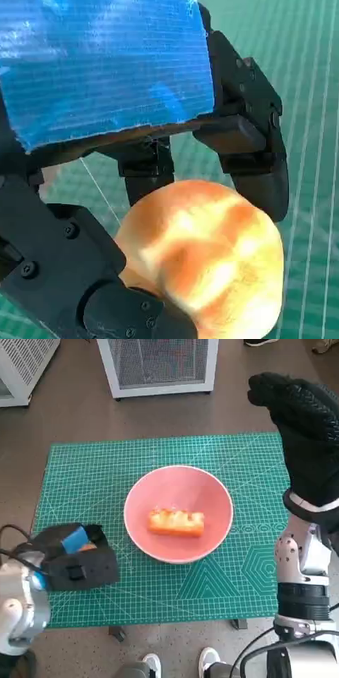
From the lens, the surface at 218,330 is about 0.11 meters away.
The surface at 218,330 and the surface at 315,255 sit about 0.08 meters from each other.
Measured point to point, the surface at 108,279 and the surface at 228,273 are 0.05 meters apart.
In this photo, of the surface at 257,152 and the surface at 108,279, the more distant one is the surface at 257,152.
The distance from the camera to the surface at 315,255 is 0.16 meters.
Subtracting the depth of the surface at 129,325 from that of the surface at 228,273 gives 0.03 meters.
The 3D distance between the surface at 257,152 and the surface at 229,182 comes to 0.08 meters.
